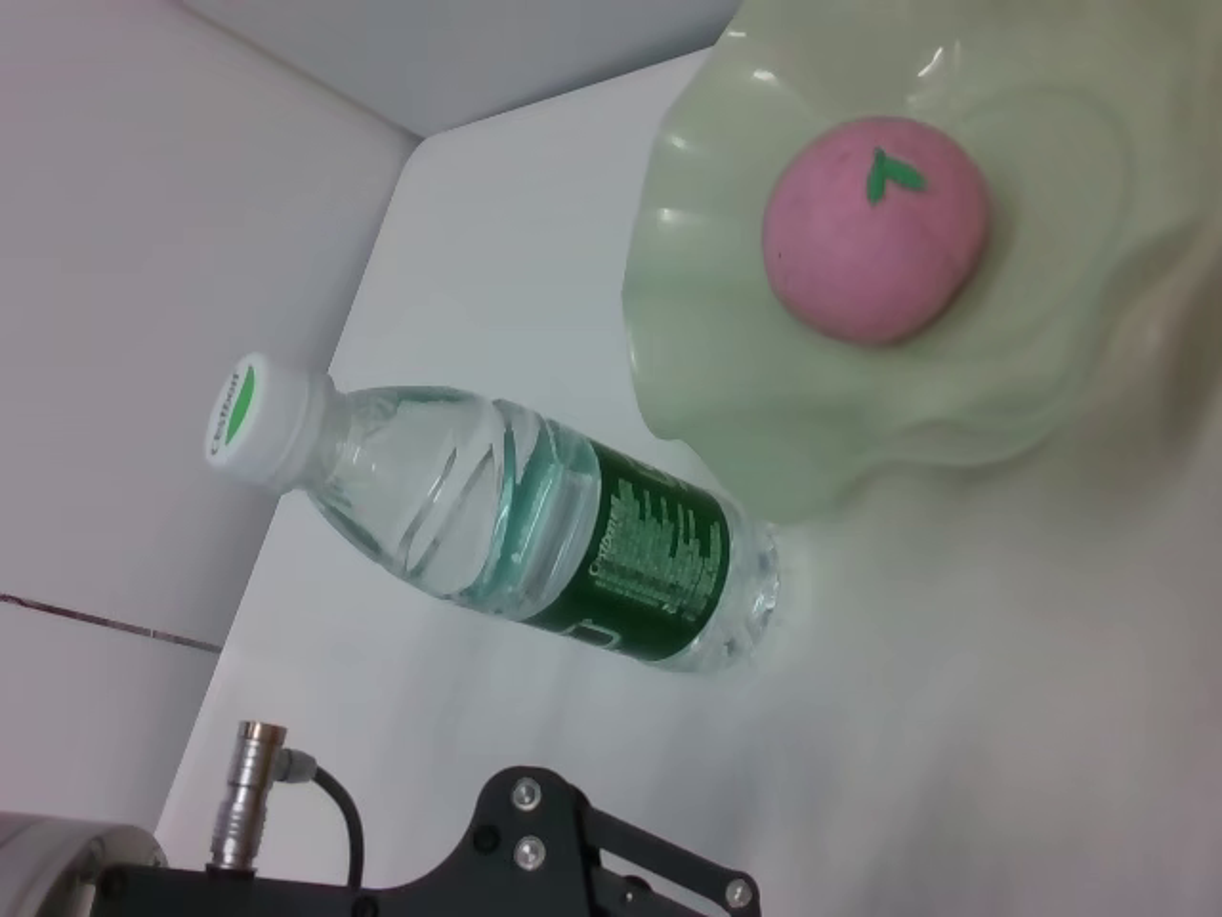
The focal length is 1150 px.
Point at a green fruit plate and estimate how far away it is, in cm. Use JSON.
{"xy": [764, 423], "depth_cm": 35.4}
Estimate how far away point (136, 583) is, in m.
0.72
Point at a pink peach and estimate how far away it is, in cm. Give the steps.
Pixel: (877, 228)
Edge pixels: (802, 320), (945, 136)
Apparent size = √((945 − 802)² + (320 − 136)²) = 233 px
True size ≈ 6.6 cm
Depth = focal length × true size ÷ apparent size = 1150 × 6.6 ÷ 233 = 32.6 cm
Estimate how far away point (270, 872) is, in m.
0.56
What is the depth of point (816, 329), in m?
0.36
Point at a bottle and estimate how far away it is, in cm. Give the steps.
Pixel: (556, 545)
Edge pixels: (212, 412), (772, 599)
Apparent size = √((772 − 212)² + (599 − 412)²) = 590 px
True size ≈ 17.8 cm
Depth = focal length × true size ÷ apparent size = 1150 × 17.8 ÷ 590 = 34.7 cm
